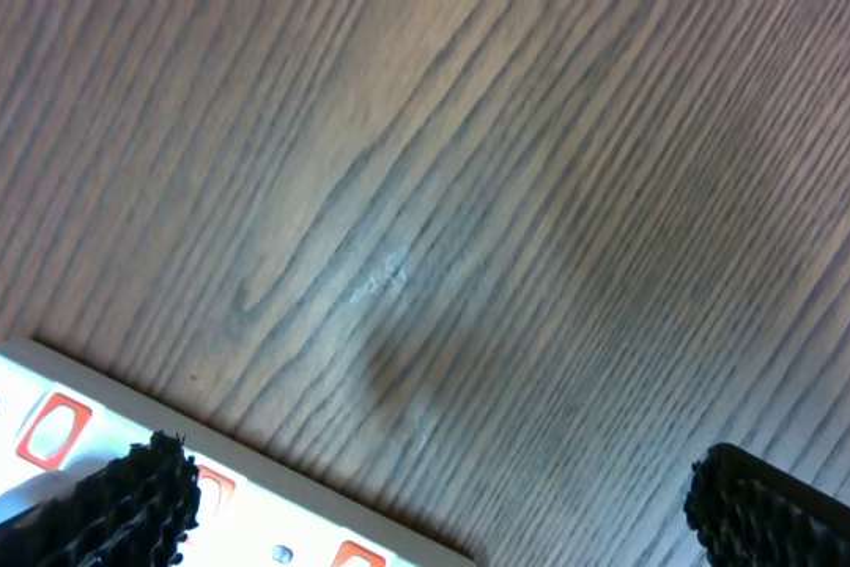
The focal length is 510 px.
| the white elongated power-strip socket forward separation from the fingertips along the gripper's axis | 6 centimetres |
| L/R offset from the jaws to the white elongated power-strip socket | left 13 centimetres |
